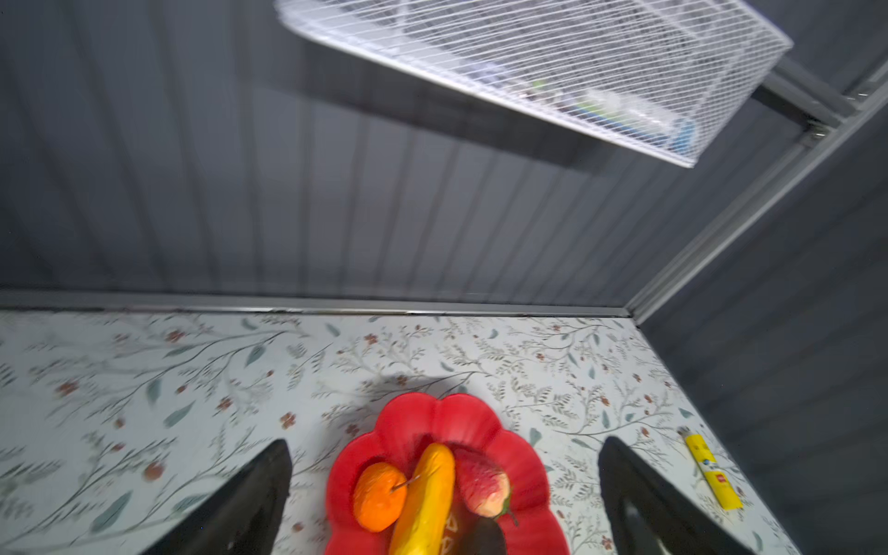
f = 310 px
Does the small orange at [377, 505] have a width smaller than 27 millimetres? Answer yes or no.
no

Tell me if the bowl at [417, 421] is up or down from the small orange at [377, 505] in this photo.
up

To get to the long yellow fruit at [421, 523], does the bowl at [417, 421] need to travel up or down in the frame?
down

